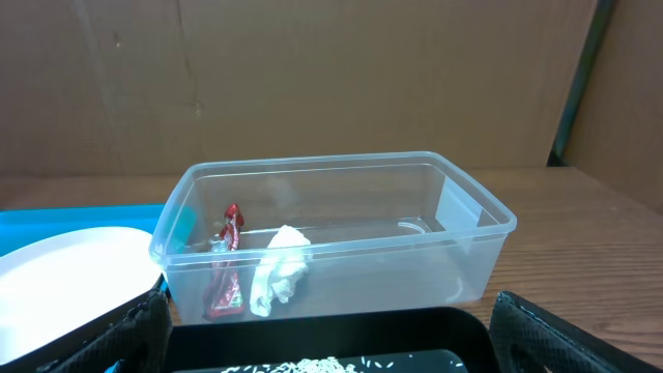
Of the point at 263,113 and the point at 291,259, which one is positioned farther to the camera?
the point at 263,113

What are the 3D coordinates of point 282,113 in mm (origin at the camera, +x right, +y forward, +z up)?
(-81, 593, 126)

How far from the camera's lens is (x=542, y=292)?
1.185ft

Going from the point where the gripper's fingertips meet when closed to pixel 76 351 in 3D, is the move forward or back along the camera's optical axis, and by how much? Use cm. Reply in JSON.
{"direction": "back", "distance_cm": 3.3}

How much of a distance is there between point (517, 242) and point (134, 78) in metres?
0.629

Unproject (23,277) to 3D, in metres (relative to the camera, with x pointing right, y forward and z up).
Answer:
(-0.323, 0.352, -0.097)

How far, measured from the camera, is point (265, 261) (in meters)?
0.269

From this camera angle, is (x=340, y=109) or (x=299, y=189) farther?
(x=340, y=109)

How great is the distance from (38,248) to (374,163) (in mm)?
405

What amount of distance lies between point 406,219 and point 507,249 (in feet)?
0.436

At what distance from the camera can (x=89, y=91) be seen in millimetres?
547

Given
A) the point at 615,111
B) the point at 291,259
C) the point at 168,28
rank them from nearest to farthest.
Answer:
the point at 291,259
the point at 168,28
the point at 615,111

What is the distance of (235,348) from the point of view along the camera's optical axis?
10.62 inches

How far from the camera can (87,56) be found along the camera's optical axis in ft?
1.716

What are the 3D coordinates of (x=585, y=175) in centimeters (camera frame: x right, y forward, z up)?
(49.5, 64.0, 1.8)

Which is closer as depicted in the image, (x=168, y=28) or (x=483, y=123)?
(x=168, y=28)

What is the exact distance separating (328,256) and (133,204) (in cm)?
38.8

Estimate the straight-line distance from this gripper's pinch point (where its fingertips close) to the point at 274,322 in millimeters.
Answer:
190

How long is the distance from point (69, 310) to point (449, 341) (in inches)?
14.00

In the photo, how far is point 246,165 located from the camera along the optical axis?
0.416 m

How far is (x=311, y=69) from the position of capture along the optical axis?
565mm

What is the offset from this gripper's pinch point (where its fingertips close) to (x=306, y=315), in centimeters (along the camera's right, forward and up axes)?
(-2.1, 22.0, -8.8)

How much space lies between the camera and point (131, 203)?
0.522 metres

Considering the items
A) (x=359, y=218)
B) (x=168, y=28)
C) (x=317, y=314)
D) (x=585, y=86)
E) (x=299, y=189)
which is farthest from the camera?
(x=585, y=86)

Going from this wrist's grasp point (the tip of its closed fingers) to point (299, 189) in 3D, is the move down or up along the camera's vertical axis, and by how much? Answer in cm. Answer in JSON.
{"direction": "up", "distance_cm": 3.0}

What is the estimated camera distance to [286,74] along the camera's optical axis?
564mm

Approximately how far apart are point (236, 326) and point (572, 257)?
408mm
